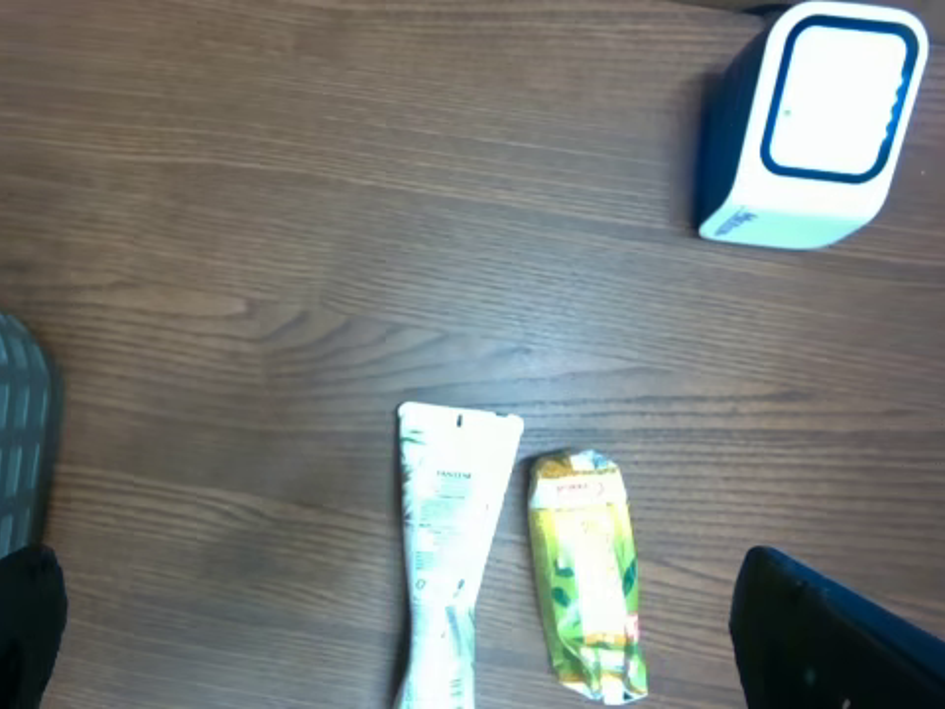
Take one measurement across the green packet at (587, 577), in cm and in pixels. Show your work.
Actual span: about 5.6 cm
Edges: (538, 584), (636, 572)
Span in pixels = sqrt((636 - 538)^2 + (584 - 572)^2) = 99 px
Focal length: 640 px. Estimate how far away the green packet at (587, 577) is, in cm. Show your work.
Distance from the camera = focal length * actual span / span in pixels = 640 * 5.6 / 99 = 36.2 cm
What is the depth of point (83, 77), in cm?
43.3
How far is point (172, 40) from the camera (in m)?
0.436
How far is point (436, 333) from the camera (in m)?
0.418
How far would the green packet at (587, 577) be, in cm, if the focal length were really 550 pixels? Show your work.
Distance from the camera = focal length * actual span / span in pixels = 550 * 5.6 / 99 = 31.1 cm
